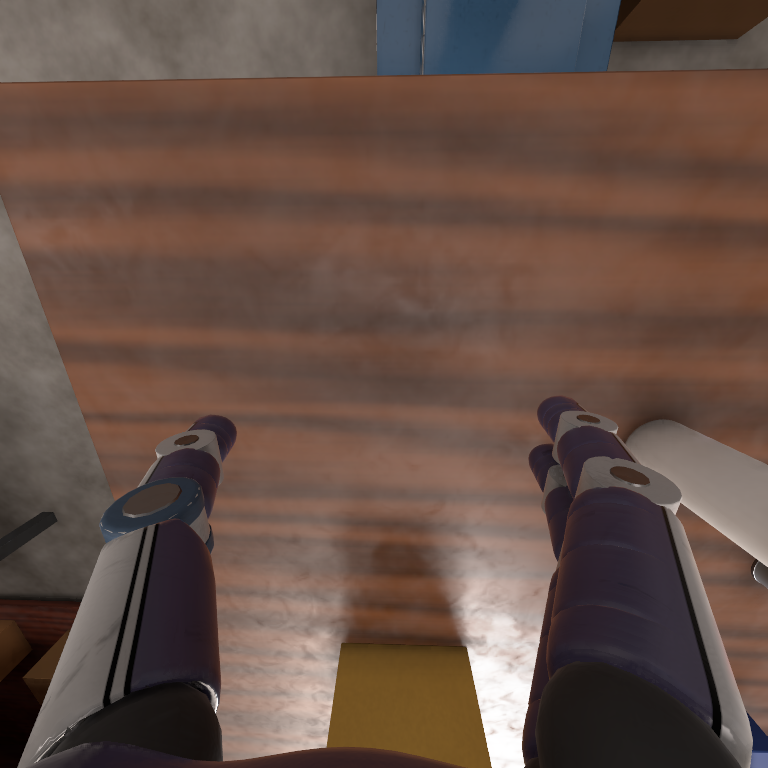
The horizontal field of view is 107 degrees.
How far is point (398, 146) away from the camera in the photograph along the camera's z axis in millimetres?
218

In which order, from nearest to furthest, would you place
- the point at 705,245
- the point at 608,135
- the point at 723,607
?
the point at 608,135 < the point at 705,245 < the point at 723,607

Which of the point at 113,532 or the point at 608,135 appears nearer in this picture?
the point at 113,532

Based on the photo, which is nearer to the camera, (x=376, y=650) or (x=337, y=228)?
(x=337, y=228)

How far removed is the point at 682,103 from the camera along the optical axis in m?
0.205

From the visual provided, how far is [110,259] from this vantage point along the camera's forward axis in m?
0.250

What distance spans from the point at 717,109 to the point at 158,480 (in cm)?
40.2

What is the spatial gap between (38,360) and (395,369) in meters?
1.605

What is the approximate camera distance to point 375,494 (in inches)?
12.73

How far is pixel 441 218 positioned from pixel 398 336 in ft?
0.338

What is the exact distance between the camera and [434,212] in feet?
0.760

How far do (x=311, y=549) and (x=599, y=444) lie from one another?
1.198 feet

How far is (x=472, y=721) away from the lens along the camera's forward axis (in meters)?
0.333

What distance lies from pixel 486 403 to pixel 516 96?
24.3cm

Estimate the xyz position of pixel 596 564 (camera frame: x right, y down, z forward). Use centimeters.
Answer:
(3.4, 2.9, 4.5)

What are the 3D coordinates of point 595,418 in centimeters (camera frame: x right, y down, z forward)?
(7.2, 1.2, 9.6)

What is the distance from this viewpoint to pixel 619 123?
210mm

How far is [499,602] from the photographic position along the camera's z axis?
374 mm

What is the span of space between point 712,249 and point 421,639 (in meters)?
0.549

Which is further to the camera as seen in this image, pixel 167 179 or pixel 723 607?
pixel 723 607

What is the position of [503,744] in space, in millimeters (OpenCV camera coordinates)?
(204, 616, 483)

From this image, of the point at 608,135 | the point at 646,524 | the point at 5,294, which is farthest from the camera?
the point at 5,294

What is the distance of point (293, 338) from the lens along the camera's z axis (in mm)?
268
